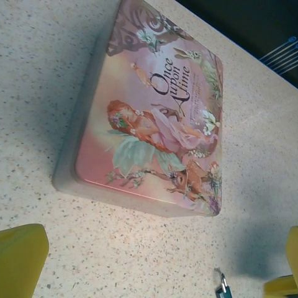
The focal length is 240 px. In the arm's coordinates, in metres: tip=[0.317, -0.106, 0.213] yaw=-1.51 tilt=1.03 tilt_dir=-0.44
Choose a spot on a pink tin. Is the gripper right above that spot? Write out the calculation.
Pink tin: at (157, 124)
Going straight down, the gripper lands at: (41, 239)
Offset right in the image ≈ 0.077 m
Offset up in the image ≈ 0.119 m
Image right, in the arm's axes = (cos(yaw), sin(yaw)) = (cos(-1.51), sin(-1.51)) = (0.061, -0.998)
Image up, in the arm's axes = (-sin(yaw), cos(yaw)) = (0.998, 0.061)
Move = offset right × image right + offset up × image up = 0.077 × (0.061, -0.998) + 0.119 × (0.998, 0.061) = (0.123, -0.070) m
Target = tip + move = (0.317, -0.106) + (0.123, -0.070) = (0.440, -0.176) m
Length of the move = √(0.123² + (-0.070)²) = 0.142 m
Lined up (within 0.02 m)? 0.142 ≥ 0.02, so no
